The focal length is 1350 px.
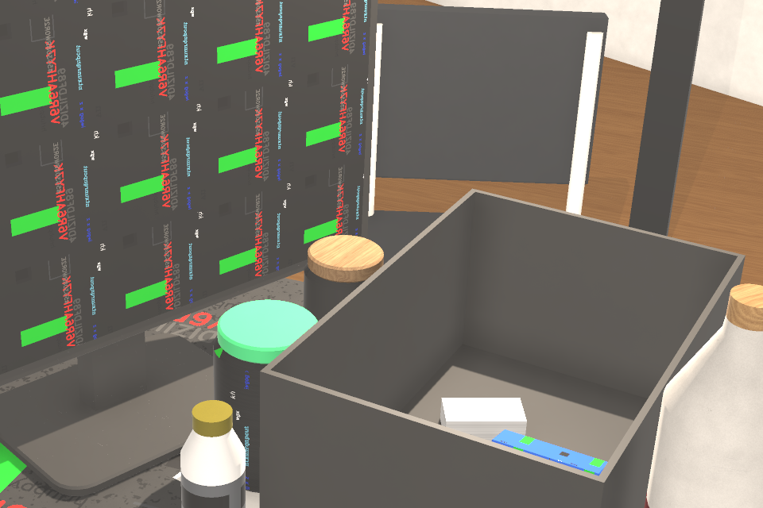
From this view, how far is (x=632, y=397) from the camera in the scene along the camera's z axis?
1.269m

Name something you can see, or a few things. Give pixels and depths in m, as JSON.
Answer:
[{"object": "block", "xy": [483, 416], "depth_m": 1.190}]

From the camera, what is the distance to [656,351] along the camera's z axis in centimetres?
124.4

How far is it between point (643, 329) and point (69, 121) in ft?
1.802

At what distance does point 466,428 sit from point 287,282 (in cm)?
33.8

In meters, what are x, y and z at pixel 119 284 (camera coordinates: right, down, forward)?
(-0.224, 0.026, 1.149)

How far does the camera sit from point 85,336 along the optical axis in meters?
1.143

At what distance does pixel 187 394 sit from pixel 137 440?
0.082 meters

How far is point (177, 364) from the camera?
1.271 metres

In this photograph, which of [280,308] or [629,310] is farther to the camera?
[629,310]

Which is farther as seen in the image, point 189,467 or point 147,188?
point 147,188

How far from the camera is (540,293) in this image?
127.7 cm

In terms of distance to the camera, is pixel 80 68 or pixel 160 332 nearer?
pixel 80 68

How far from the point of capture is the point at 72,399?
1210mm

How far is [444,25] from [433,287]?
1.155 m

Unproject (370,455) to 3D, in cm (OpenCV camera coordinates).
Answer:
(-0.8, 14.2, 95.1)

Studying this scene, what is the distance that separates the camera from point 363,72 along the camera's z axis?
4.142ft

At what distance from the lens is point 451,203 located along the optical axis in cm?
361.9
